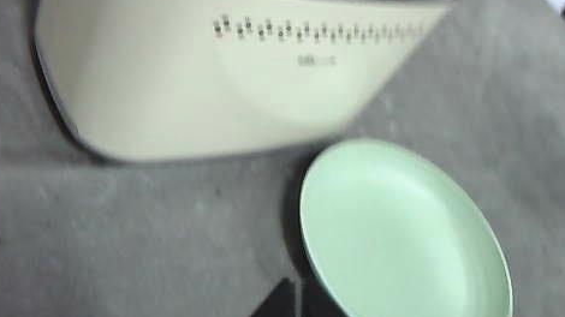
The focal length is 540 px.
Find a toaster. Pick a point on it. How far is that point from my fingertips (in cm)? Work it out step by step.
Where the fingertips would meet: at (303, 292), depth ≈ 12.3 cm
Toaster: at (231, 53), depth ≈ 30.6 cm
Forward = object depth − fingertip depth = 30.6 − 12.3 = 18.3 cm
Right of the fingertips ≈ -3.9 cm
Down from the fingertips ≈ -9.0 cm
Distance = √(forward² + right² + down²) = √(18.3² + (-3.9)² + (-9.0)²) = 20.8 cm
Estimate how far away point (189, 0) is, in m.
0.266
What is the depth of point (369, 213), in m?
0.471
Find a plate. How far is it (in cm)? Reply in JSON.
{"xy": [404, 251], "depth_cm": 46.4}
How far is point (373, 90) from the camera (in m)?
0.447
